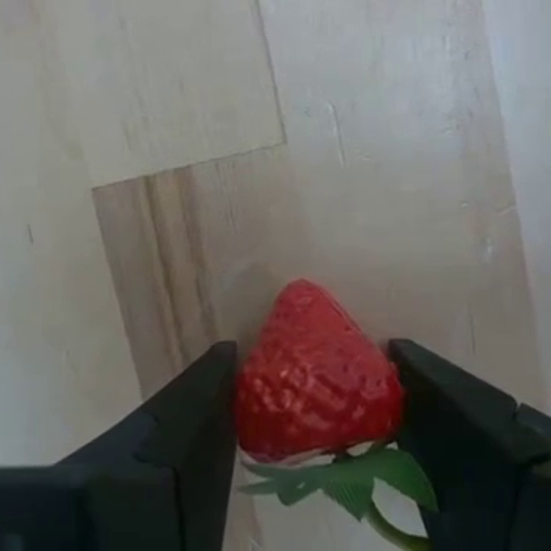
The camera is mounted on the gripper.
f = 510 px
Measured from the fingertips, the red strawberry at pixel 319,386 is 2.0 cm away.
